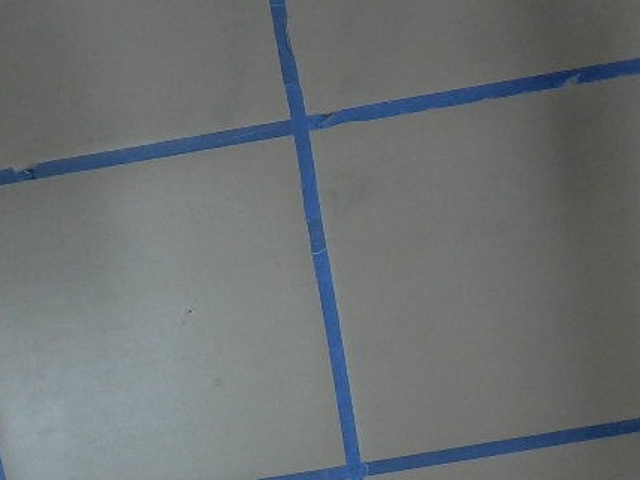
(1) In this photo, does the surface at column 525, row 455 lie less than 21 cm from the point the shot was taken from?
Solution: no
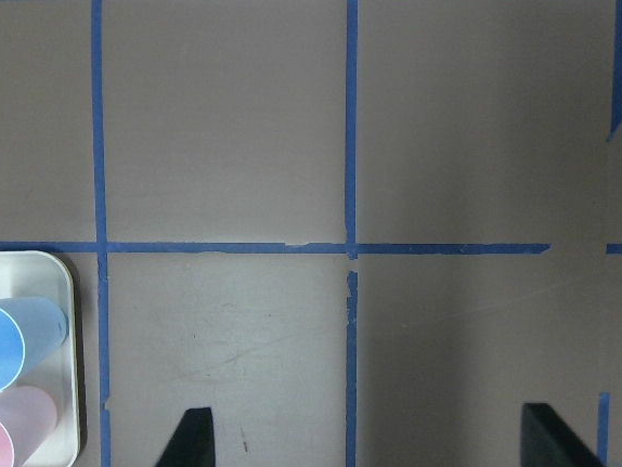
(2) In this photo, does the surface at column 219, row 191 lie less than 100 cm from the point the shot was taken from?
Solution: yes
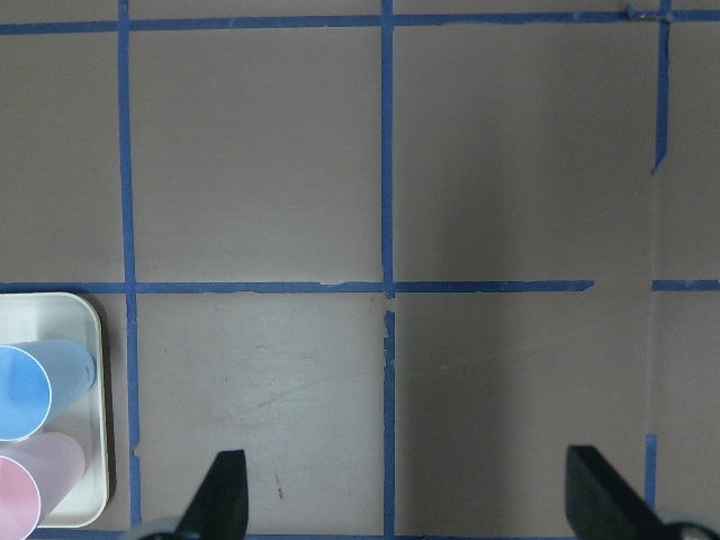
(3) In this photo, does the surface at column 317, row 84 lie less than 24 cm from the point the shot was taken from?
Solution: no
